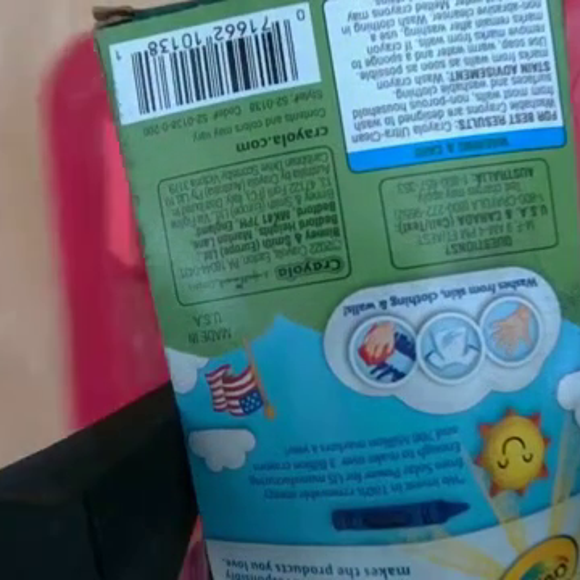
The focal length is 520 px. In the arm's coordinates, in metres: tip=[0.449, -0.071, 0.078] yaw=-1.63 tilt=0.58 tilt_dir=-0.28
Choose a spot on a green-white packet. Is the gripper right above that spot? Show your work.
Green-white packet: pixel (364, 276)
Going straight down, the gripper lands at: (379, 382)
Offset right in the picture ≈ -0.011 m
Offset up in the picture ≈ 0.014 m
Picture right, in the arm's axes = (cos(yaw), sin(yaw)) = (cos(-1.63), sin(-1.63)) = (-0.059, -0.998)
Picture up, in the arm's axes = (-sin(yaw), cos(yaw)) = (0.998, -0.059)
Move = offset right × picture right + offset up × picture up = -0.011 × (-0.059, -0.998) + 0.014 × (0.998, -0.059) = (0.015, 0.010) m
Goal = tip + move = (0.449, -0.071) + (0.015, 0.010) = (0.464, -0.061) m
Length of the move = √(0.015² + 0.010²) = 0.018 m
Lined up (within 0.02 m)? 0.018 < 0.02, so yes
